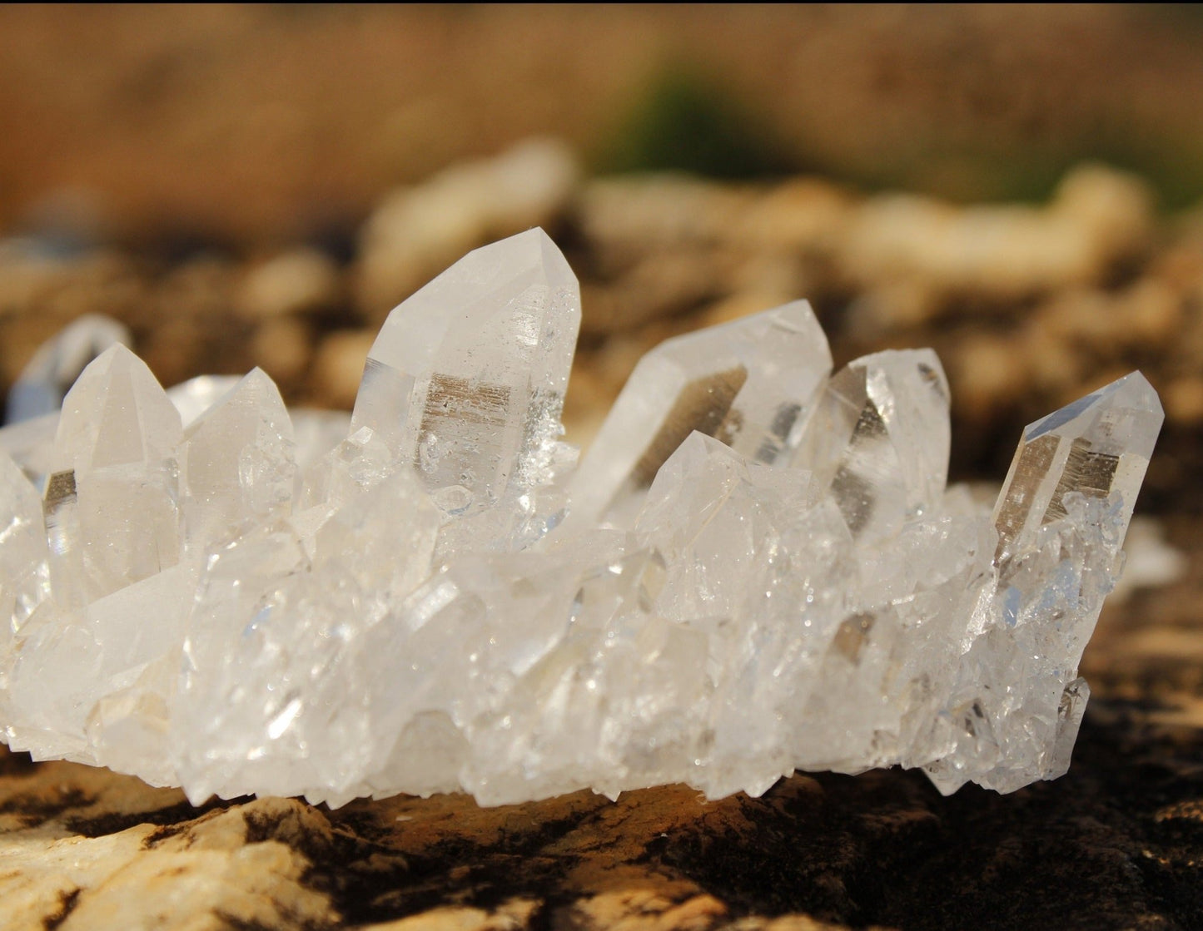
- The tan colored rock at x=1003, y=238 closer than the tall quartz crystal at x=478, y=371?
(A) No
(B) Yes
- (A)
- Compared with the surface at x=76, y=235, is the surface at x=60, y=655 farther from the camera?
(A) No
(B) Yes
- (A)
- distance from camera to the surface at x=862, y=701?
(A) 15 cm
(B) 9 cm
(C) 5 cm
(D) 3 cm
- (A)
- What's the distance from my viewpoint to the surface at x=467, y=473?
(A) 15 cm
(B) 52 cm
(C) 97 cm
(D) 28 cm
- (A)
- Say how far the tan colored rock at x=1003, y=238 is from the tall quartz crystal at x=478, y=371.
(A) 4 cm
(B) 8 cm
(C) 2 cm
(D) 16 cm
- (D)
